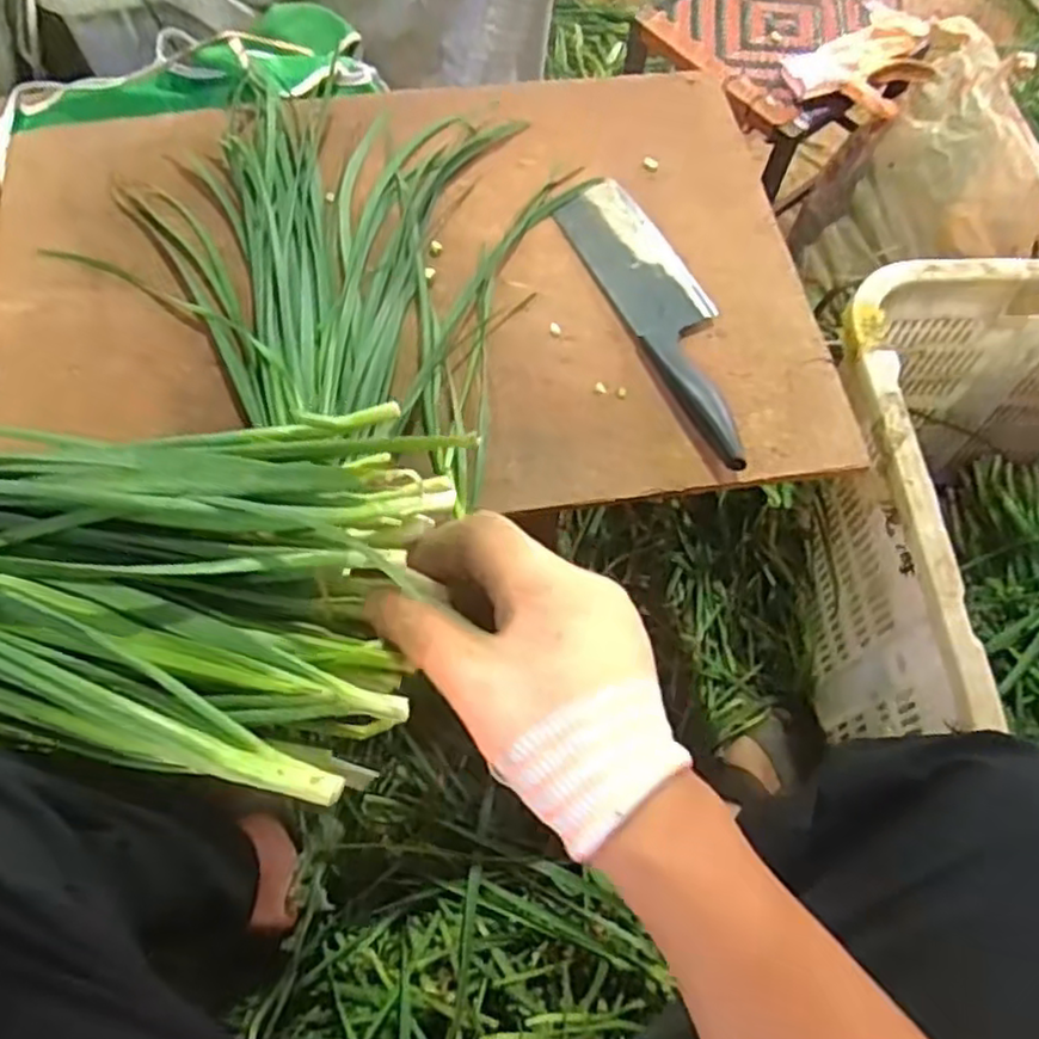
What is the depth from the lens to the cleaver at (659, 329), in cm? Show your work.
Opposite edges: (566, 202), (745, 465)
Real span across the view ≈ 24.8 cm
Span in pixels = √((745 - 566)² + (465 - 202)²) = 318 px
Focal length ≈ 810 px
Distance = focal length × real span / span in pixels = 810 × 24.8 / 318 = 63.2 cm
